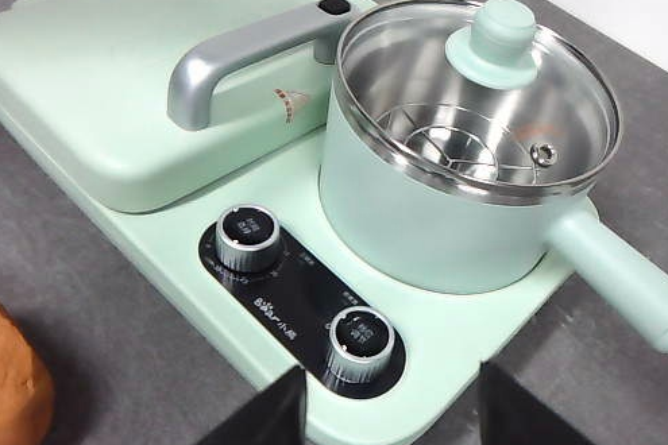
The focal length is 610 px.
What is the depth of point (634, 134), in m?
0.582
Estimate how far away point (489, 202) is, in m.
0.288
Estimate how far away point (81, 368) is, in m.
0.333
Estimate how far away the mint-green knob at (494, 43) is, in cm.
30.5
